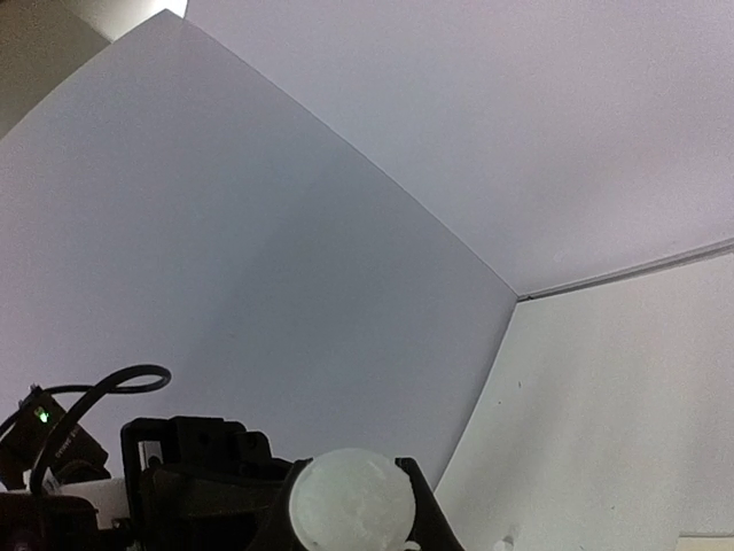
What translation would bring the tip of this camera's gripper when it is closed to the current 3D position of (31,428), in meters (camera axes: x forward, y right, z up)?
(0.050, -0.167, -0.026)

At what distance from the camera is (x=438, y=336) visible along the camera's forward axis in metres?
0.72

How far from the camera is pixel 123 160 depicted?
21.08 inches

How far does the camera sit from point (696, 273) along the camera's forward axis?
0.44m

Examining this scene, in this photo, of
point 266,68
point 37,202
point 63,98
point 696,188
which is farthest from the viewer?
point 266,68

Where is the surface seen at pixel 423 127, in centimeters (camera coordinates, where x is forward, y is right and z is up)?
(61.2, 10.7, 24.4)

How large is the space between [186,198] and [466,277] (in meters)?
0.54

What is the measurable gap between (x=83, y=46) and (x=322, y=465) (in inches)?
52.03

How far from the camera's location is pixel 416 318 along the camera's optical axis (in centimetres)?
70.5

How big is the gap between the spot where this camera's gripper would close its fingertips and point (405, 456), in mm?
606

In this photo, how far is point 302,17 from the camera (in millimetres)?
530

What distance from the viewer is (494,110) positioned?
0.52 metres

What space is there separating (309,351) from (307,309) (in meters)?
0.07

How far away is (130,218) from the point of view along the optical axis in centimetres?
52.7

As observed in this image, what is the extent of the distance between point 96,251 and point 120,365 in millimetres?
170

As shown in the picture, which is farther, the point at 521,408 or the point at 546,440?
the point at 521,408

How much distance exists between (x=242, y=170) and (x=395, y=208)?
0.955 ft

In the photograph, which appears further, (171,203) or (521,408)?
(521,408)

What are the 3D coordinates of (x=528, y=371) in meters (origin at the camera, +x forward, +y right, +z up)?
(0.650, 0.304, -0.170)

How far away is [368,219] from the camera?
2.323 feet

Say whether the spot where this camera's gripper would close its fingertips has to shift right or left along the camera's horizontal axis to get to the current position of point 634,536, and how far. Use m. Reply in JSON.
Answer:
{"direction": "right", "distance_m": 0.313}

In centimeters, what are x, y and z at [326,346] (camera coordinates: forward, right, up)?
(62.1, -5.2, -11.1)

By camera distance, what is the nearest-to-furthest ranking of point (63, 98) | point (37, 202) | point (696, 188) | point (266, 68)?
point (696, 188) → point (37, 202) → point (63, 98) → point (266, 68)

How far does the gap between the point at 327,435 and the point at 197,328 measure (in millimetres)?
259

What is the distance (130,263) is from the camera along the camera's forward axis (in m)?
0.51

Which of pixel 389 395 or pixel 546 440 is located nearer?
pixel 546 440

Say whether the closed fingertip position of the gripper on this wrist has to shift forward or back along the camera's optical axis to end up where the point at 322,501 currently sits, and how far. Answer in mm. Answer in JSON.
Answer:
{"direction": "back", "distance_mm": 32}
